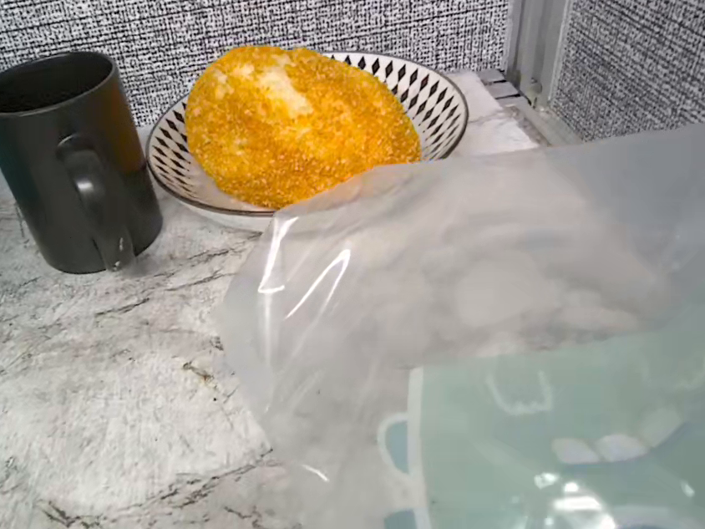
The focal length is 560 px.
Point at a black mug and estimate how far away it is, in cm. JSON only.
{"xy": [81, 99], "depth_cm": 29.0}
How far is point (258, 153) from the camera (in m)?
0.325
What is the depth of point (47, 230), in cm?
33.1
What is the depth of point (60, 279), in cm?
34.8
